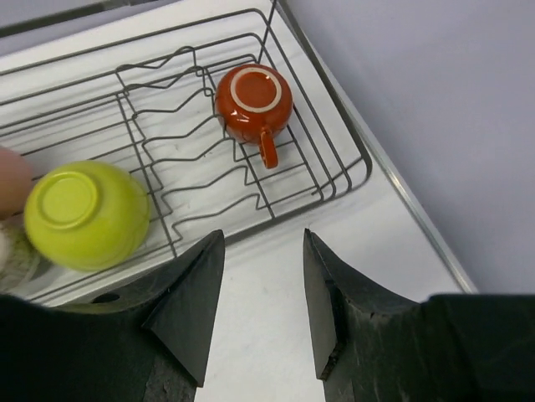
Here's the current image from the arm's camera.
In reality, the orange mug at x=253, y=95 is 0.075 m wide.
In the comparison between the orange mug at x=253, y=95 and the bowl at x=88, y=209, the closer to the camera is the bowl.
The bowl at x=88, y=209 lies at a distance from the orange mug at x=253, y=95 of about 0.185 m.
The rack at x=138, y=113 lies at a distance from the cup at x=15, y=171 of about 0.138 m.
